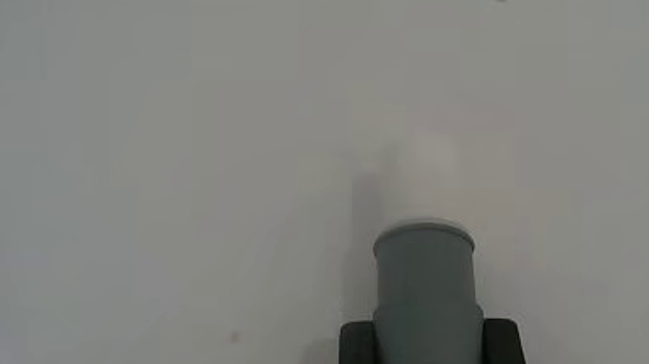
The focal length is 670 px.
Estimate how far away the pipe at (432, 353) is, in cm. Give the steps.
Actual size ≈ 2.4 cm
Opposite edges: (378, 356), (481, 351)
Size in the image = √((481 - 378)² + (356 - 351)²) = 103 px
Distance from the camera = focal length × actual size / size in the image = 670 × 2.4 / 103 = 15.6 cm
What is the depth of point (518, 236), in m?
0.183
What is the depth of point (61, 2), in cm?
26.0
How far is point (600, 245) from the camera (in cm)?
18.1
